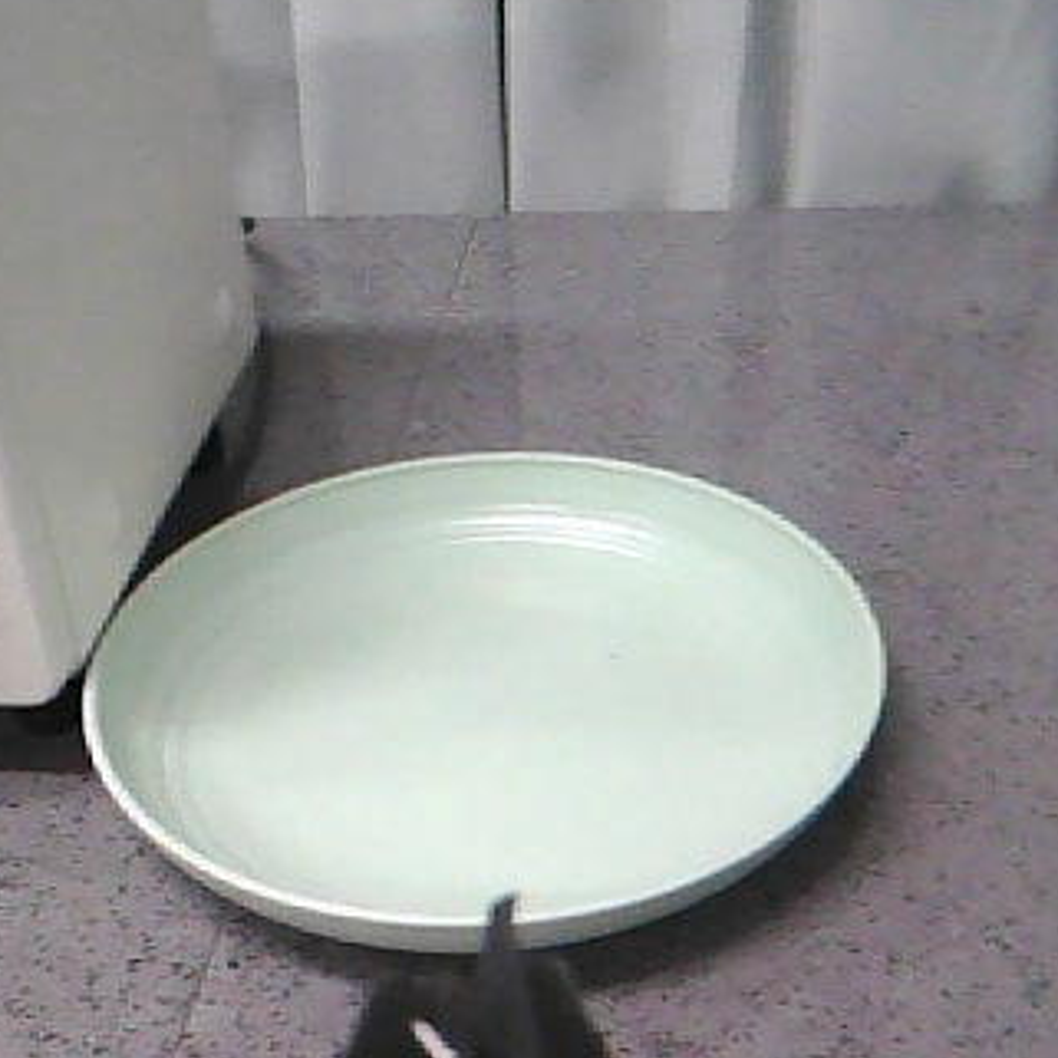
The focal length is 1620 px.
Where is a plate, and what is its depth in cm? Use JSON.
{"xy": [433, 687], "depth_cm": 43.0}
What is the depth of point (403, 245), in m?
0.695
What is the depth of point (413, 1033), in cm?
10.1
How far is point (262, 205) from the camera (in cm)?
73.9
